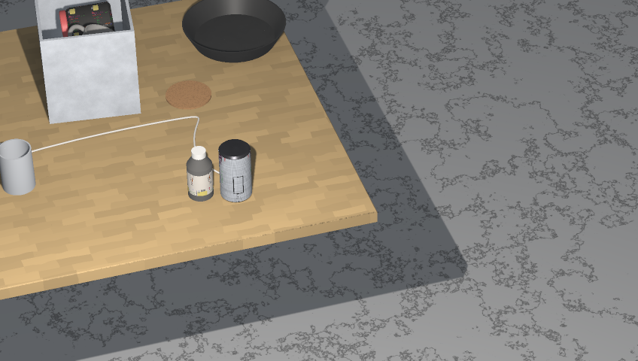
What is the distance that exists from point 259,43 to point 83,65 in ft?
1.583

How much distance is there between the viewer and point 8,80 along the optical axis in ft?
13.781

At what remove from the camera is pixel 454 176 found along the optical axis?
540.9 cm

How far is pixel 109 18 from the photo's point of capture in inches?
163.29

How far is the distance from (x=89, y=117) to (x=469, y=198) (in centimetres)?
156.5

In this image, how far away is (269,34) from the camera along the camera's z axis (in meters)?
4.330

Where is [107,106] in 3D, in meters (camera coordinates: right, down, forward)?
(-0.461, -0.162, 4.077)

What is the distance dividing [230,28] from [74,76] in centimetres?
48.3

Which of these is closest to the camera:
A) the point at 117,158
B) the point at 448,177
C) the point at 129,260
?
the point at 129,260

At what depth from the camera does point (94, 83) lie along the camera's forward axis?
13.230 feet

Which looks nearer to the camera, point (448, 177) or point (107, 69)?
point (107, 69)

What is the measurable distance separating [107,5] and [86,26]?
0.112 metres

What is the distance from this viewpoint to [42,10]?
4.238 m

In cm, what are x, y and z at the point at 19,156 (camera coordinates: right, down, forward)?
(-62.6, -5.0, 391.0)

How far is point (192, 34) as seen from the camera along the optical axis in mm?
4314

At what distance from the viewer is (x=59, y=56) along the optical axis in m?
3.971

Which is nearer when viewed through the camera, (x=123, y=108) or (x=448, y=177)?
(x=123, y=108)
